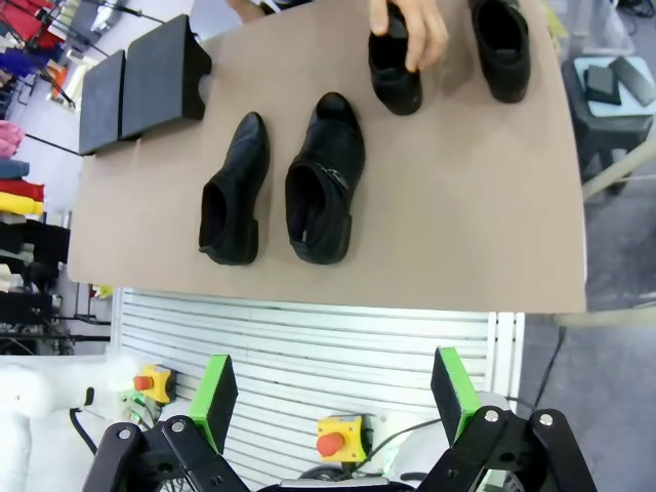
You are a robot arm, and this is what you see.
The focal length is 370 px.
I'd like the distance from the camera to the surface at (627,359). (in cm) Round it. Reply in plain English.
In this image, the depth of the surface at (627,359) is roughly 99 cm.

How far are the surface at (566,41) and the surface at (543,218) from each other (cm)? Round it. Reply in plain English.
The Euclidean distance from the surface at (566,41) to the surface at (543,218) measures 82 cm.

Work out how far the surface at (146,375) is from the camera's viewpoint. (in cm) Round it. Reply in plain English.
The depth of the surface at (146,375) is 80 cm.

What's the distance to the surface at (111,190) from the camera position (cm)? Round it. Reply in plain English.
The surface at (111,190) is at a depth of 84 cm.

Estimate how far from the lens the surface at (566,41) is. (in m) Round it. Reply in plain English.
The z-distance from the camera to the surface at (566,41) is 0.82 m.

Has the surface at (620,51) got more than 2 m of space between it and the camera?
No

